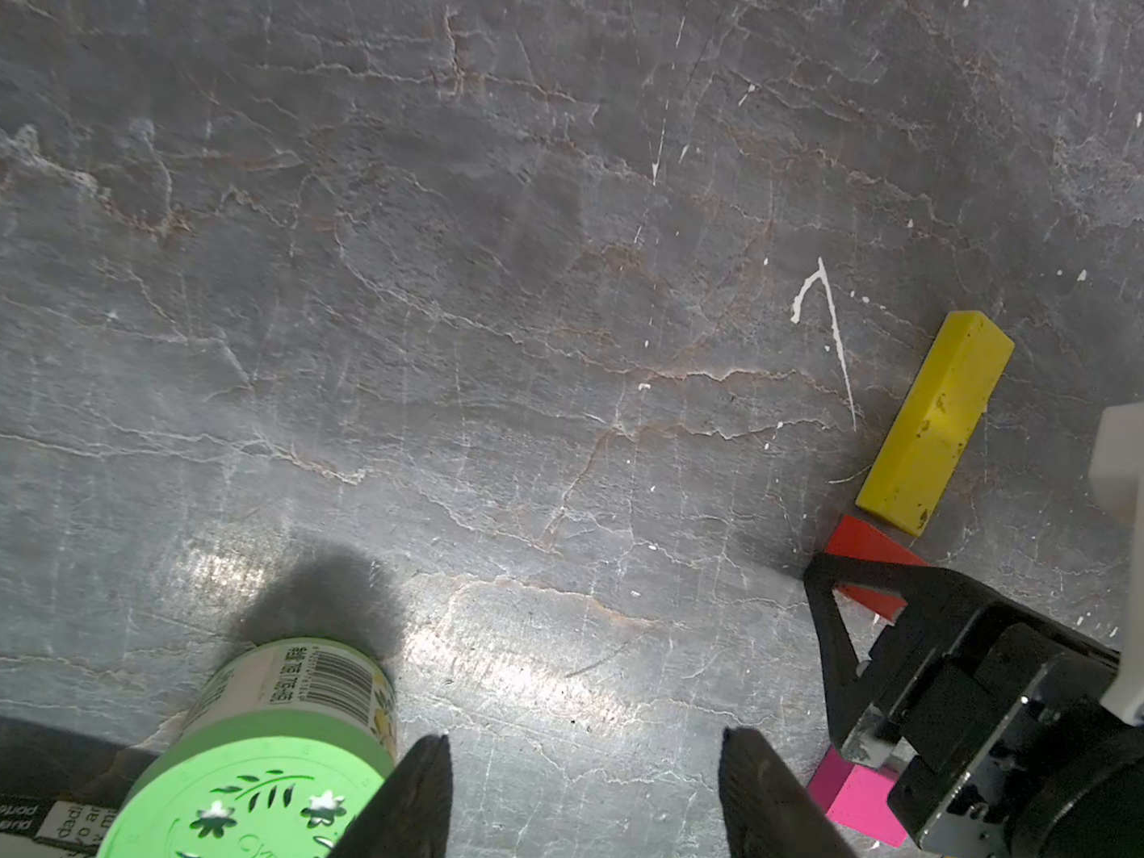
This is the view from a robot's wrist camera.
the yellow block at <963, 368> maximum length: 8.9cm
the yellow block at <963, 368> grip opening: 3.2cm
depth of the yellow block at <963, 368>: 22.6cm
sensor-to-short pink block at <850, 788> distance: 25.1cm
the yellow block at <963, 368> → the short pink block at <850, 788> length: 18.3cm
